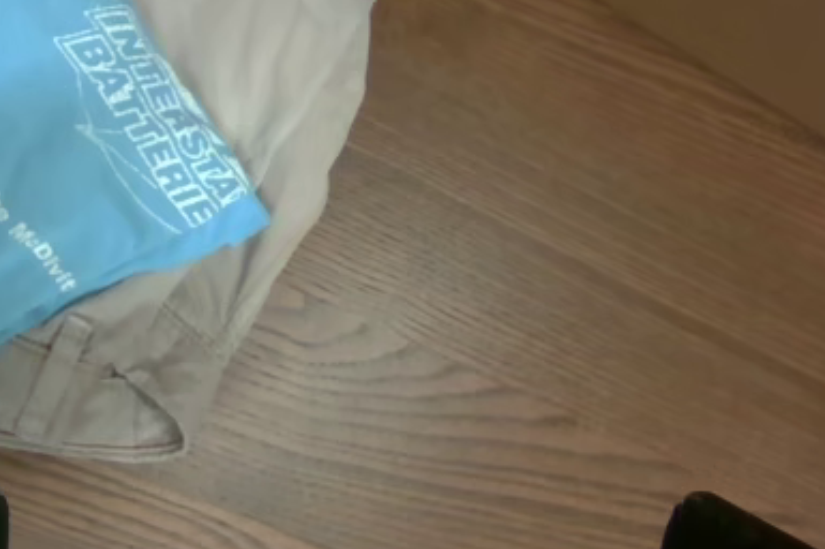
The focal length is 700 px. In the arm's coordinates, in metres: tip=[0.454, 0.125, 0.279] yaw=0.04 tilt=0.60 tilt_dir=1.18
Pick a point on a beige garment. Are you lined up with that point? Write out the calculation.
Beige garment: at (93, 389)
Where the gripper would land if lowered straight down: (196, 385)
Offset right in the picture ≈ -0.044 m
Offset up in the picture ≈ 0.000 m
Picture right, in the arm's axes = (cos(yaw), sin(yaw)) = (cos(0.04), sin(0.04)) = (0.999, 0.040)
Picture up, in the arm's axes = (-sin(yaw), cos(yaw)) = (-0.040, 0.999)
Move = offset right · picture right + offset up · picture up = -0.044 · (0.999, 0.040) + 0.000 · (-0.040, 0.999) = (-0.044, -0.002) m
Target = tip + move = (0.454, 0.125) + (-0.044, -0.002) = (0.410, 0.123) m
Distance to move = √((-0.044)² + (-0.002)²) = 0.044 m
Lined up (within 0.02 m)? 0.044 ≥ 0.02, so no
